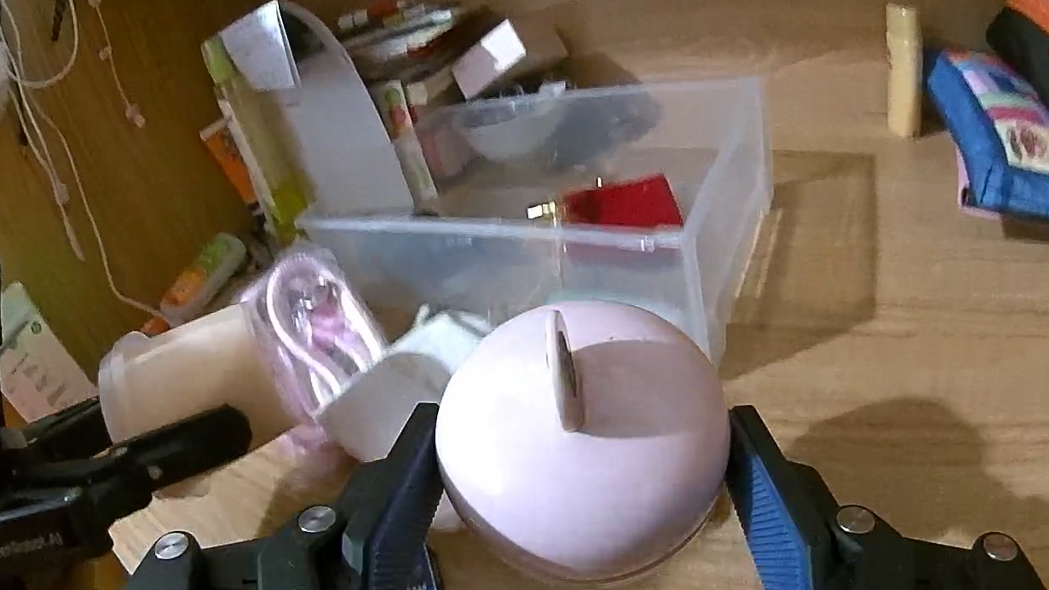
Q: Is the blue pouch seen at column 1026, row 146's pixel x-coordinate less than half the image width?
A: No.
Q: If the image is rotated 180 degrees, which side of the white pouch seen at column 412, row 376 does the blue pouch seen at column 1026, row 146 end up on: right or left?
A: Left.
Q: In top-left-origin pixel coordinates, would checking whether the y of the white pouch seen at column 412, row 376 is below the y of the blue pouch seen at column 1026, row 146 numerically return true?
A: No.
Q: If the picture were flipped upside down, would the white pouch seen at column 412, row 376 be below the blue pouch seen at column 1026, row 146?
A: No.
